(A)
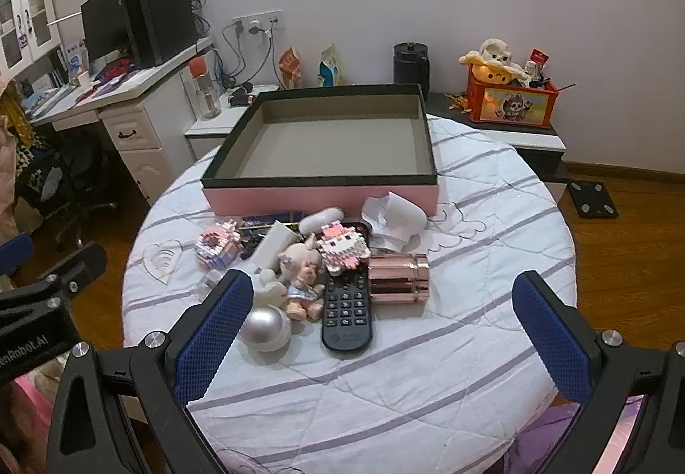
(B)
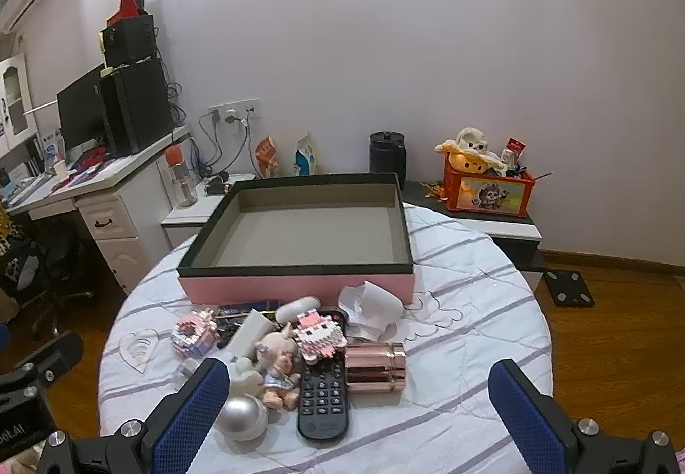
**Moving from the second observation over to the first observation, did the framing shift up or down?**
Down.

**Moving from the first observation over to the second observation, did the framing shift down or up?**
Up.

